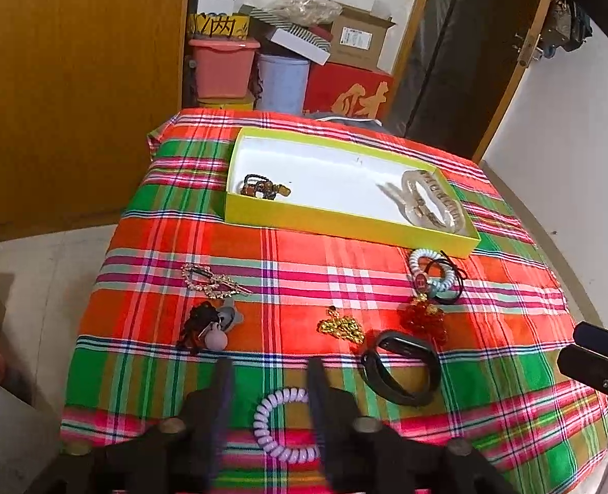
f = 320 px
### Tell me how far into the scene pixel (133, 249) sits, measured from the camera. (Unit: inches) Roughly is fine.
10 inches.

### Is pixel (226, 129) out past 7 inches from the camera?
Yes.

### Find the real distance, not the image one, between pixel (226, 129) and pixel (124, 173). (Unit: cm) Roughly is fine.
53 centimeters.

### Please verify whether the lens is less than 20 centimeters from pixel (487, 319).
No.

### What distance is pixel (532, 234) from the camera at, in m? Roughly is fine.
1.61 meters.

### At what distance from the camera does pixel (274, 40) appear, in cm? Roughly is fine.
88 centimeters.

